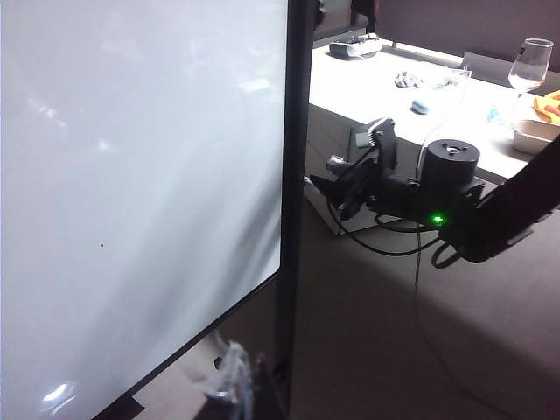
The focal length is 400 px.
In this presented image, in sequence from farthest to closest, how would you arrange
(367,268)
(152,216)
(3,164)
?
1. (367,268)
2. (152,216)
3. (3,164)

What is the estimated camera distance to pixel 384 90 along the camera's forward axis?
1320 mm

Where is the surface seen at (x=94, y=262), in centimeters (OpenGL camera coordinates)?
(-19.9, -5.3, -41.0)

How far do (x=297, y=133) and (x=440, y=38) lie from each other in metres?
1.256

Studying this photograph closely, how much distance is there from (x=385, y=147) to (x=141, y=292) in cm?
36.0

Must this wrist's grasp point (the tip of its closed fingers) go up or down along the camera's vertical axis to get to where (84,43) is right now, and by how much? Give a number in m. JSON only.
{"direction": "up", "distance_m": 0.173}

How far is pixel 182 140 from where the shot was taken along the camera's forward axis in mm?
435

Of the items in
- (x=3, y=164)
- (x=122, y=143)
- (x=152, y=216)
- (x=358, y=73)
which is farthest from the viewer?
(x=358, y=73)

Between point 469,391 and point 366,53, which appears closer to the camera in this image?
point 469,391

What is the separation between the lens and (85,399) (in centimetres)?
48.1

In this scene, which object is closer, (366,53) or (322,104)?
(322,104)

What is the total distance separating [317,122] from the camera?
1.769m

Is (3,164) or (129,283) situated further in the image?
(129,283)

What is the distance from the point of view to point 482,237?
1.483 feet

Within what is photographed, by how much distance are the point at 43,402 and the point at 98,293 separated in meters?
0.134

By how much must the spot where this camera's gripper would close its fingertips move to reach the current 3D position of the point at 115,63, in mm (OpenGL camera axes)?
(-140, 166, -252)

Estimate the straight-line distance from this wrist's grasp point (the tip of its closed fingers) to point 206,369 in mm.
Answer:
1346

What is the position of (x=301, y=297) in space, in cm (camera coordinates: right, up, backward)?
(5.5, -34.2, -156.1)

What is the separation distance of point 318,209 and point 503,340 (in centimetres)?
96.9

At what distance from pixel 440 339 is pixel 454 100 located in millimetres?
817

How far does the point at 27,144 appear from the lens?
318mm

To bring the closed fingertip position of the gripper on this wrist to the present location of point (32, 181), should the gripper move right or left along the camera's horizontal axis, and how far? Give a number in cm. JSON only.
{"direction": "left", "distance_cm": 20.3}

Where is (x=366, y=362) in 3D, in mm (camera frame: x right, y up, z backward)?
(263, -507, -1333)

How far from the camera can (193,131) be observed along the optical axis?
442mm

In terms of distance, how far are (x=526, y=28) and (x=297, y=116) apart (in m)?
1.156

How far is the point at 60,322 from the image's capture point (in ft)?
1.341

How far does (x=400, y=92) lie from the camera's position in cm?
130.5
